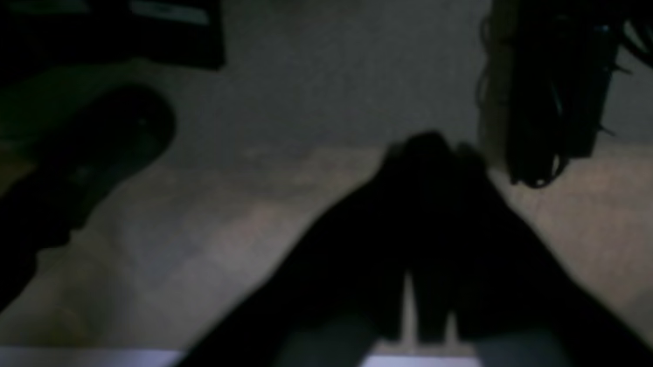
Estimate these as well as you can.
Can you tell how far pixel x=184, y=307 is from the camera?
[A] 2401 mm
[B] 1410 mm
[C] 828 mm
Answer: C
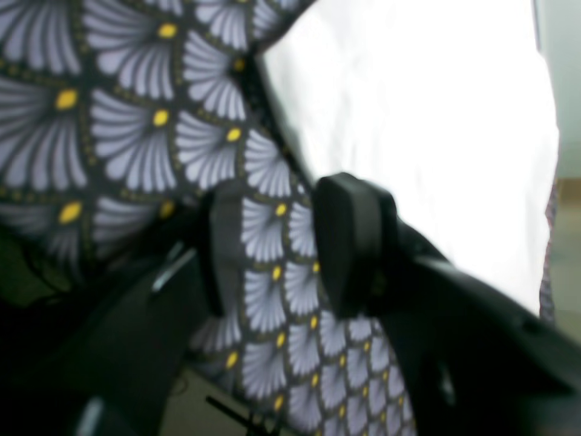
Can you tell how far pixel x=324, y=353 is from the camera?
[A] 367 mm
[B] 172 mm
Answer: B
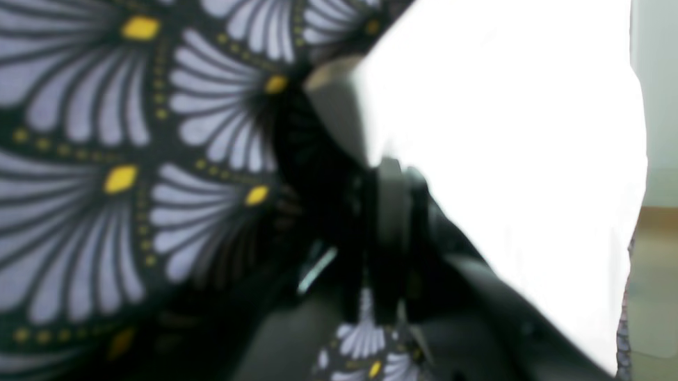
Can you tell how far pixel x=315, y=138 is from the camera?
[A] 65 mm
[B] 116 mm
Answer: B
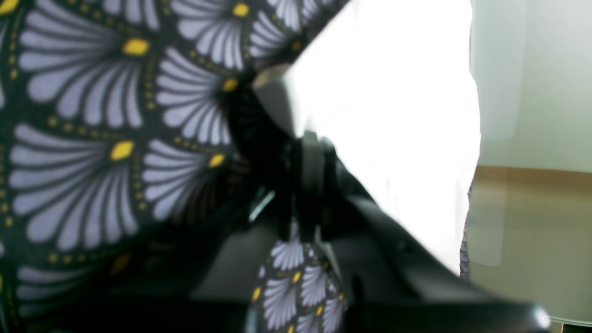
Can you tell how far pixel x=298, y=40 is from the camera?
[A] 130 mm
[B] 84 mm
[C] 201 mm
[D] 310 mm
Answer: A
